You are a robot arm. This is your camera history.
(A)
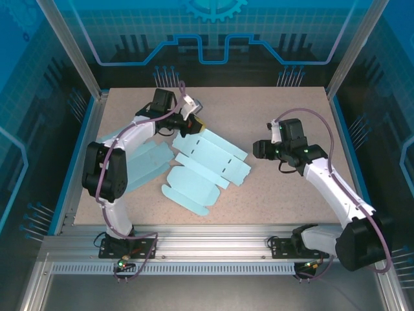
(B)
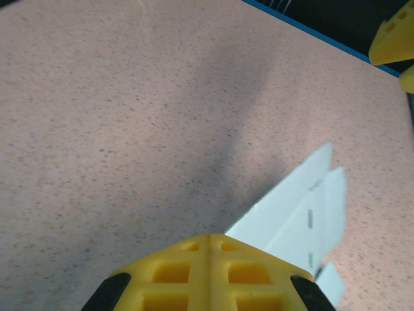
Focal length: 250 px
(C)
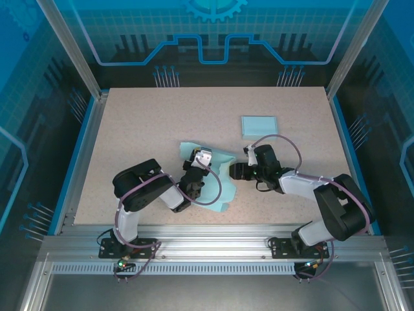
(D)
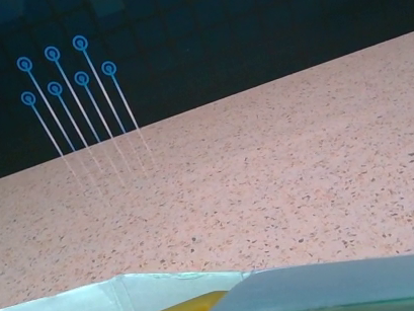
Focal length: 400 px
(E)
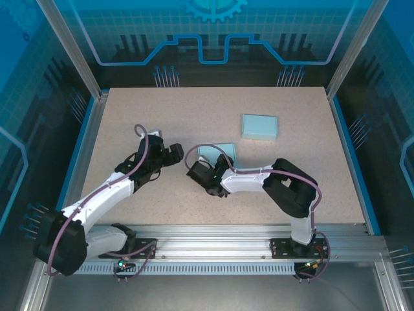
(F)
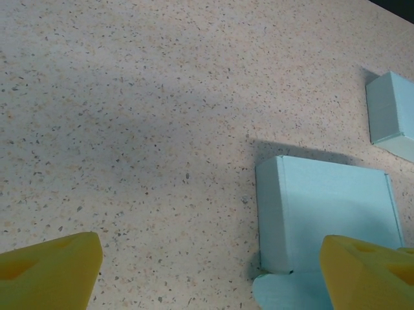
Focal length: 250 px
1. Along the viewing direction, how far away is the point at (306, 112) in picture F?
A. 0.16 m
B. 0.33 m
B
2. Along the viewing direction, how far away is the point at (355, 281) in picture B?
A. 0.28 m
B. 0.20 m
A
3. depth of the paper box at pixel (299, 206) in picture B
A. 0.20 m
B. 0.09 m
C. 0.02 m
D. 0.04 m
A
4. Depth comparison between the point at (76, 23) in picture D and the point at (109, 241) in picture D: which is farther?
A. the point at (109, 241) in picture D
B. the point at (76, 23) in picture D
B
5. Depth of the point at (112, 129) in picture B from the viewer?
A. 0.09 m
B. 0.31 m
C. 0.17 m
B
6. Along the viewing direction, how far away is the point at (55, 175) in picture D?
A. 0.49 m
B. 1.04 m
A
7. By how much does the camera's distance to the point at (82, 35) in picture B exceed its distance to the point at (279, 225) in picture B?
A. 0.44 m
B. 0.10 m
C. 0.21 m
C
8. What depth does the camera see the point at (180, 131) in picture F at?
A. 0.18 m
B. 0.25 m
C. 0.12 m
B
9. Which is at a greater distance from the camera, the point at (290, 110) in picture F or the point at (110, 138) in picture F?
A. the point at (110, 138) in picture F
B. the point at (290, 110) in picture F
B
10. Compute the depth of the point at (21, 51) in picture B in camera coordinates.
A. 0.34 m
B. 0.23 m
A
